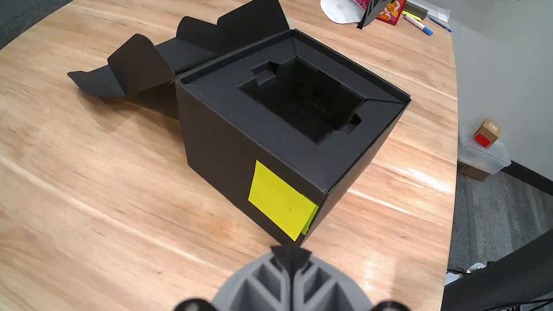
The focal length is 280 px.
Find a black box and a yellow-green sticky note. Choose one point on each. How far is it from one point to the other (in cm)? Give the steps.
Black box: at (283, 102), depth ≈ 43.6 cm
Yellow-green sticky note: at (278, 200), depth ≈ 31.7 cm
Gap in the image plane ≈ 14.3 cm
Depth gap = 43.6 − 31.7 = 11.9 cm
Distance = √(gap in the image plane² + depth gap²) = √(14.3² + 11.9²) = 18.6 cm
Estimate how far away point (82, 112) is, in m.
0.44
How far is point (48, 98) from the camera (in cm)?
44.7
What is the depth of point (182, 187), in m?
0.40
